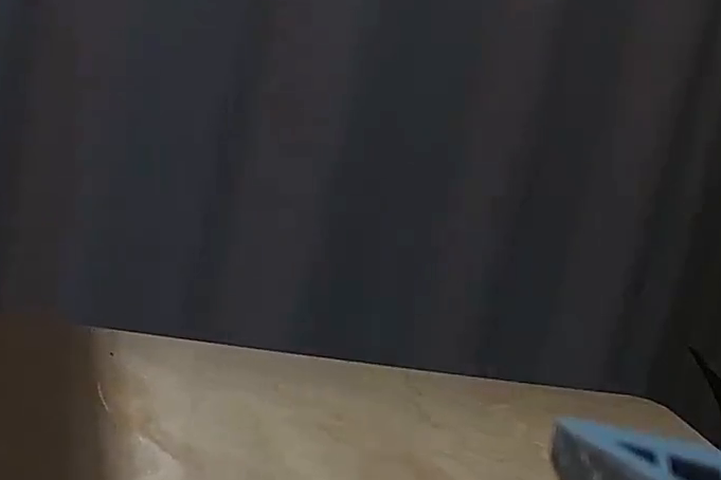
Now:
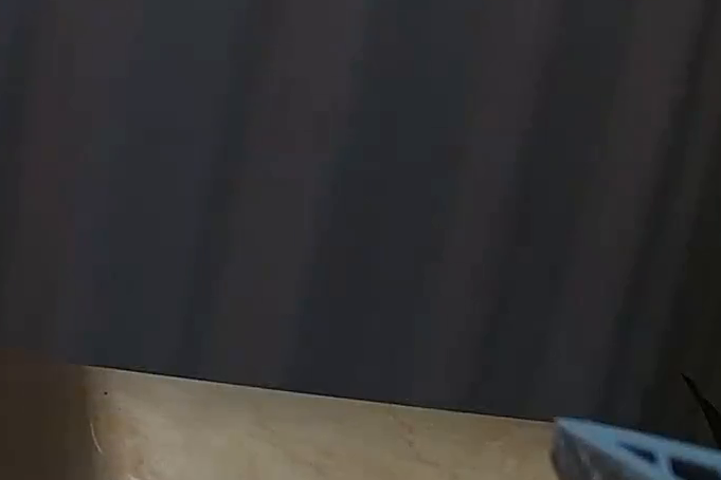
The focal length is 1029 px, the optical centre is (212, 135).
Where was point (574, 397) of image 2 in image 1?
[581, 365]
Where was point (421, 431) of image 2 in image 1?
[430, 394]
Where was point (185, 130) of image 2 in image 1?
[191, 99]
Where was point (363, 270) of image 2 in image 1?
[369, 240]
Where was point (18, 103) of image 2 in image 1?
[23, 70]
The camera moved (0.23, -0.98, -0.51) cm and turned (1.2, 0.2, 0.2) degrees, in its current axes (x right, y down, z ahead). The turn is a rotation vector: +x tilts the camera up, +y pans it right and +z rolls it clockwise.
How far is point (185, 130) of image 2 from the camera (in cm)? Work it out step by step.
Same point in image 1: (191, 99)
Lens distortion: small
With the camera's turn undone = (191, 99) rotated by (-1.2, -0.2, -0.2) degrees = (187, 121)
Disparity in y = 121 − 130 = -9 px, too small to triangulate
Estimated depth ≈ 109.8 cm
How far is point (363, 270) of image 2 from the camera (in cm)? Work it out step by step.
Same point in image 1: (369, 240)
Lens distortion: small
With the camera's turn undone = (369, 240) rotated by (-1.2, -0.2, -0.2) degrees = (366, 261)
Disparity in y = 261 − 270 = -9 px, too small to triangulate
Estimated depth ≈ 115.1 cm
